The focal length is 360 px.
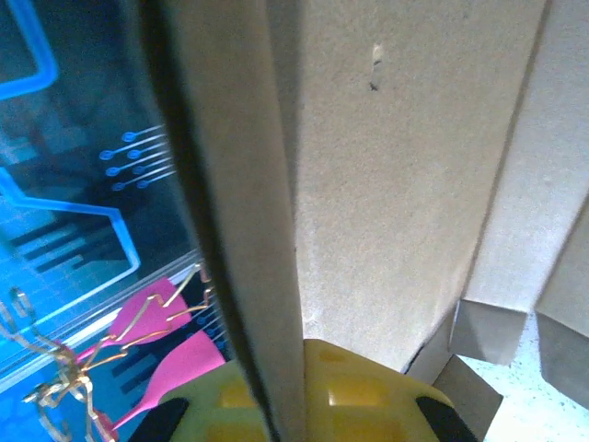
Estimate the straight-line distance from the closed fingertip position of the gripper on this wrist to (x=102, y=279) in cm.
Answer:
77.2

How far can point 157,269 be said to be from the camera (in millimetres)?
863

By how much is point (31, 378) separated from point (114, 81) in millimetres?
647

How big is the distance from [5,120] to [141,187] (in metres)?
0.235

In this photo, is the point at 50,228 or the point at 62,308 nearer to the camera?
the point at 50,228

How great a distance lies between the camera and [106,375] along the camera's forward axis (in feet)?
2.453

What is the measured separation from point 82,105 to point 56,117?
34 millimetres

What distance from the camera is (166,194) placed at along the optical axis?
2.266 feet

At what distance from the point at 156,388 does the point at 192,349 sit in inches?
2.65

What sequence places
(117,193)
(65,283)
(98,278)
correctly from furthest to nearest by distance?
1. (98,278)
2. (65,283)
3. (117,193)

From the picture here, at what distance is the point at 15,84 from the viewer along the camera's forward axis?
394 mm

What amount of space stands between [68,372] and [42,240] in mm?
279

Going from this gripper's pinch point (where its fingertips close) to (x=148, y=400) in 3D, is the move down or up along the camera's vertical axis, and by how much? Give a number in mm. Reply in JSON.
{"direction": "down", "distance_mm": 204}

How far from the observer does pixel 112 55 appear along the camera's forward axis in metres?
0.439

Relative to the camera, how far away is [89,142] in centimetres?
50.4

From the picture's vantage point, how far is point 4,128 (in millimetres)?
417

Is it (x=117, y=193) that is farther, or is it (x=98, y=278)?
(x=98, y=278)

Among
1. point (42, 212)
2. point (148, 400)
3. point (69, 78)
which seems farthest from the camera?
point (42, 212)

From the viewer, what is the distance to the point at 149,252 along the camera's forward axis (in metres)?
0.792

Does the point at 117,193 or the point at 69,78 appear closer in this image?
the point at 69,78

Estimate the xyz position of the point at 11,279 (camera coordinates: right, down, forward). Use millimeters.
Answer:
(-466, 90, 585)

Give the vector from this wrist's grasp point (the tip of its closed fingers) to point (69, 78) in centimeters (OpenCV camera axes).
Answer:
(-27.1, -20.9, 33.2)

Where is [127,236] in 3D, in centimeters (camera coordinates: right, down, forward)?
(-32.9, 2.2, 70.2)

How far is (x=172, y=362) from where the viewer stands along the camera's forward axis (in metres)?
0.512

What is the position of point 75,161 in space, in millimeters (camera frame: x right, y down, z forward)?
(-315, -90, 512)

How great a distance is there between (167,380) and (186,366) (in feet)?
0.100
